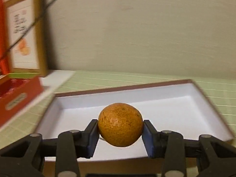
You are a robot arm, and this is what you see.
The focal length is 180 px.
The round speckled orange fruit at (120, 124) width? Report lengths in cm.

3.4

In this picture, how far from the camera is the shallow box at (209, 110)? Report lengths in cm.

31.2

How far are the shallow box at (209, 110) and the round speckled orange fruit at (120, 124) from each other? Report lengths in cm.

24.9

